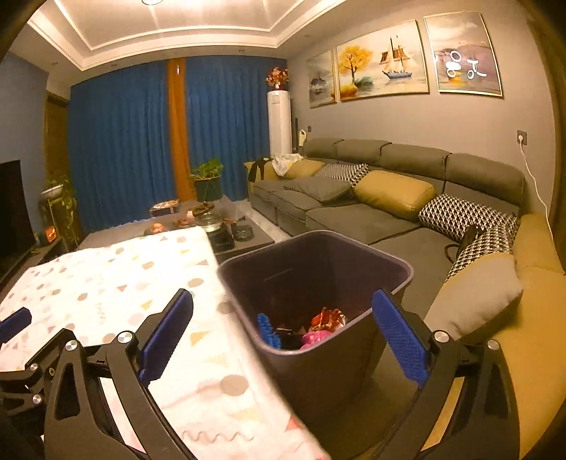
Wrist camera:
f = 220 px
Along the viewing direction, how far away is the dark bin seen at column 318, row 283? Answer in feet.
1.4
Looking at this photo, would you say the spot at column 248, row 82 is nearer to the camera than the sofa seen at column 406, row 223? Reply YES or NO.
NO
What depth would a depth sensor at the camera report for the spot at column 371, row 270? Answer in feet.
1.1
Does the spot at column 172, row 127 or the spot at column 328, row 166 sit farther from the camera?
spot at column 172, row 127
Could you estimate how far the spot at column 218, row 118 is from the camera? Answer in feet.
9.4
